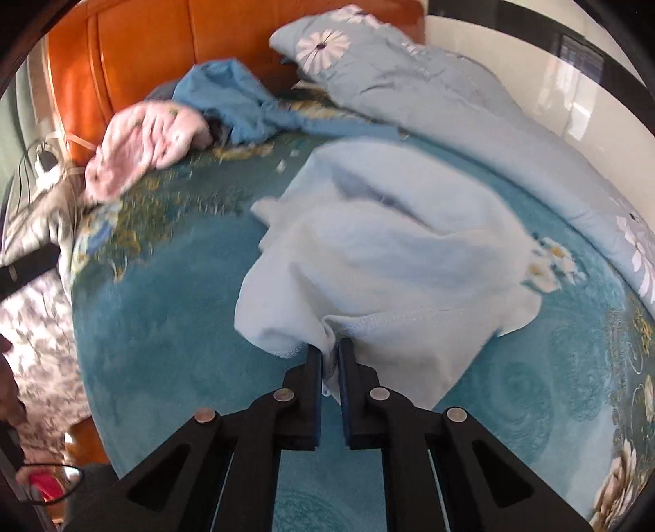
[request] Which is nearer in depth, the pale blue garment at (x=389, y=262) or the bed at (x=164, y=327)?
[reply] Pretty sure it's the pale blue garment.
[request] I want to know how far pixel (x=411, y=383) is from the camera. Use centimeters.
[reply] About 12.6 cm.
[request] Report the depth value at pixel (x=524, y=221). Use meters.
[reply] It's roughly 0.292 m from the lens.
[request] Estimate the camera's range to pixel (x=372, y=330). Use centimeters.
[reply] About 12.3 cm from the camera.
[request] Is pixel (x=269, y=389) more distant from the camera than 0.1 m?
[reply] Yes.
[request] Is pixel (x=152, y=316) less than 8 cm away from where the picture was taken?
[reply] No.
